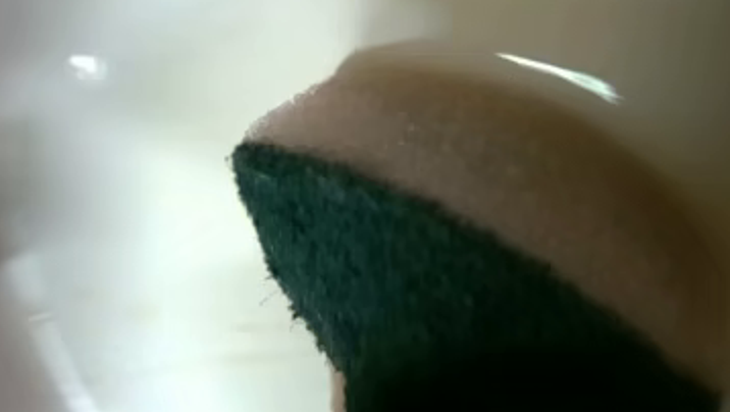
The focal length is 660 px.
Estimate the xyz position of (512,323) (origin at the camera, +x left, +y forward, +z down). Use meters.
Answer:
(-0.017, 0.077, 0.014)

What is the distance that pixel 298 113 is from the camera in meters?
0.088

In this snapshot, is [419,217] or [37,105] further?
[37,105]

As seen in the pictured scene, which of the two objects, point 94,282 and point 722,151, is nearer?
point 722,151

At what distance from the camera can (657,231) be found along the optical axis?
76 millimetres

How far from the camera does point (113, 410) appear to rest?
13.9 centimetres

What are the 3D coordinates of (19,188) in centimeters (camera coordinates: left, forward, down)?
(6.3, 12.5, -0.3)

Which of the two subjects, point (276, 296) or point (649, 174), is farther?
point (276, 296)

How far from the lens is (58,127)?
0.115 metres

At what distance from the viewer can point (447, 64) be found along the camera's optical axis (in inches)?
3.17

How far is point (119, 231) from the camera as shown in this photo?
11.7cm

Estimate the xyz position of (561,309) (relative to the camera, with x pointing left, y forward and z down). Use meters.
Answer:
(-0.023, 0.076, 0.012)

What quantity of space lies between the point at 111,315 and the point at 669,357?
0.320 feet

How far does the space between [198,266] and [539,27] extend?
6.8 cm

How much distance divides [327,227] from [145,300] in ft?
0.184

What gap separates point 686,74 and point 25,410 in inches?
5.56

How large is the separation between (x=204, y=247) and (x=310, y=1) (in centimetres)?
4.6

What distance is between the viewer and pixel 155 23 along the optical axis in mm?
98

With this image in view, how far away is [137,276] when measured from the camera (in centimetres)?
12.0

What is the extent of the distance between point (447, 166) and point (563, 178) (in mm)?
14

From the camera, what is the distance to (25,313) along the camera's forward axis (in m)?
0.137
